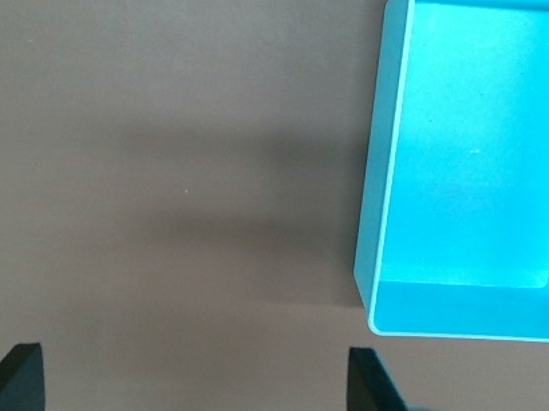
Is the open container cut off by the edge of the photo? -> Yes, it runs past the edge of the photo.
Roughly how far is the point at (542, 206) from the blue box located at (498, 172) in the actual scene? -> ~6.5 cm
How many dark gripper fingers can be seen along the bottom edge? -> There are two dark gripper fingers.
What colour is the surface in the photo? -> Greyish brown
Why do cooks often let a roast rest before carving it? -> Resting helps the meat keep more of its juices when it is cut.
